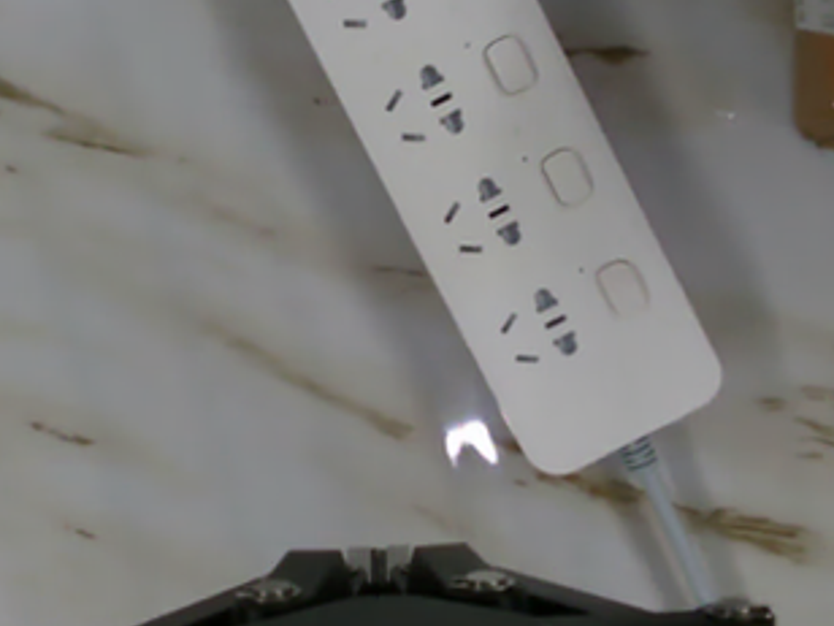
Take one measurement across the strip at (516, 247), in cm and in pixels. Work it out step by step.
True span ≈ 7.4 cm
Edges: (436, 288), (632, 190)
Span in the image = √((632 − 436)² + (288 − 190)²) = 219 px
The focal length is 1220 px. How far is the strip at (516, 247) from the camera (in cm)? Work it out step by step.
Distance = focal length × true span / span in the image = 1220 × 7.4 / 219 = 41.2 cm
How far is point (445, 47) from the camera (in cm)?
40.3
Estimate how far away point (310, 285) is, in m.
0.442
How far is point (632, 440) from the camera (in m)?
0.418
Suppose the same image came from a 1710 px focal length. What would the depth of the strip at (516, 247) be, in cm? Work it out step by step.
Distance = focal length × true span / span in the image = 1710 × 7.4 / 219 = 57.8 cm
